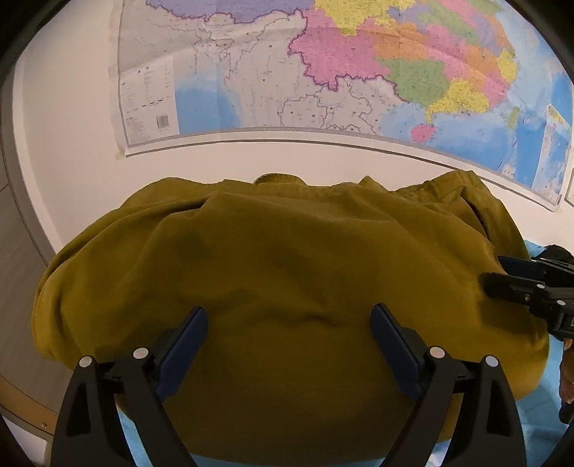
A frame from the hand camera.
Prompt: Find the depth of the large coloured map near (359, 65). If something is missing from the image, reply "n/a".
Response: roughly 195 mm

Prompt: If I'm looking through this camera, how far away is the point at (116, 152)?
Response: roughly 323 mm

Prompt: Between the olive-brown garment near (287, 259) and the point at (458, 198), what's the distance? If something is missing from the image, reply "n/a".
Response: roughly 187 mm

